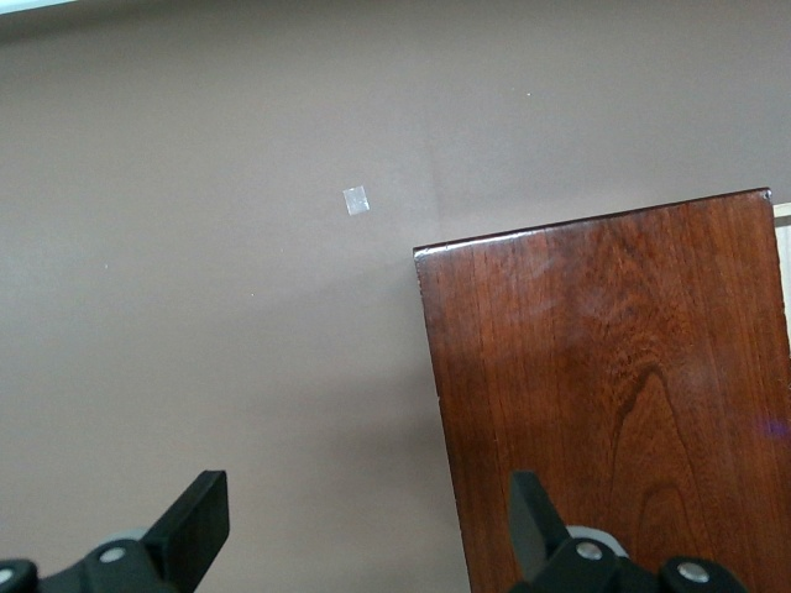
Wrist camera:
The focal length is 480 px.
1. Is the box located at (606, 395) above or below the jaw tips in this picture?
In the picture, the box located at (606, 395) is above the jaw tips.
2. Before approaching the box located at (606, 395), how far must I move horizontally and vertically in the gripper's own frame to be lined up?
Move the gripper 16.1 centimetres to the right and 2.3 centimetres down.
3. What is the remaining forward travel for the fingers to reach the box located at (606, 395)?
About 18.3 centimetres, forward only.
